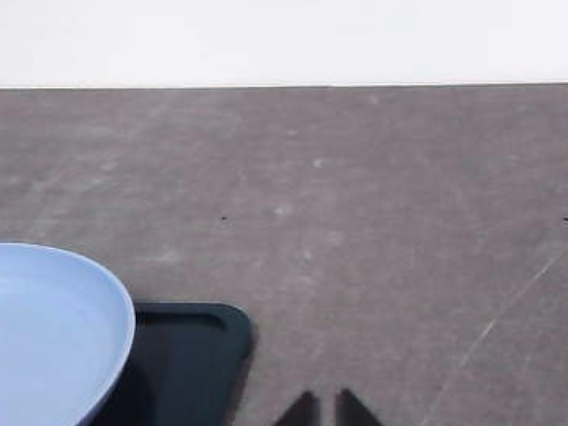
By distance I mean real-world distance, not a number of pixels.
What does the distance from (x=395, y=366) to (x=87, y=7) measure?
54.2cm

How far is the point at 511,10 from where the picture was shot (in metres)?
0.674

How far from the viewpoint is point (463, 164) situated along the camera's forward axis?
53.9 cm

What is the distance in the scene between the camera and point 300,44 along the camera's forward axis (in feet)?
2.354

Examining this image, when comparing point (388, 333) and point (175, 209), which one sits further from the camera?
point (175, 209)

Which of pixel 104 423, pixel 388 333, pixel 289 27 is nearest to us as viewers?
pixel 104 423

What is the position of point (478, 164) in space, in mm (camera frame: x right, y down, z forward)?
(148, -37, 538)

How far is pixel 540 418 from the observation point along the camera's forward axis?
0.980 ft

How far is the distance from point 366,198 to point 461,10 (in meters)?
0.281

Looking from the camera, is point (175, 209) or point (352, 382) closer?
point (352, 382)

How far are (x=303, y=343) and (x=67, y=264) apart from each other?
0.435 feet

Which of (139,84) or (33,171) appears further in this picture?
(139,84)

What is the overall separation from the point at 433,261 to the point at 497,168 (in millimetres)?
146

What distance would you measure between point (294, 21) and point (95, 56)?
209mm

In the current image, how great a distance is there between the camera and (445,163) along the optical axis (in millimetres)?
544

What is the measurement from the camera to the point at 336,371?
1.104 ft

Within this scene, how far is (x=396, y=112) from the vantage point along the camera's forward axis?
25.55 inches

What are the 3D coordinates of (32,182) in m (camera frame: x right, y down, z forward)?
(-0.190, -0.023, 0.557)

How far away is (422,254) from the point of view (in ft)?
1.397

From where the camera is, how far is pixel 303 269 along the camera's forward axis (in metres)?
0.420

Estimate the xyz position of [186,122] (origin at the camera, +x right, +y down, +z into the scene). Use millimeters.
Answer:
(-88, -82, 658)

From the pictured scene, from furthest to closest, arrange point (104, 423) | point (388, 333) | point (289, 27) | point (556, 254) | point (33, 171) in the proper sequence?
1. point (289, 27)
2. point (33, 171)
3. point (556, 254)
4. point (388, 333)
5. point (104, 423)

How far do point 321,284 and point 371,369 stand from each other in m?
0.079
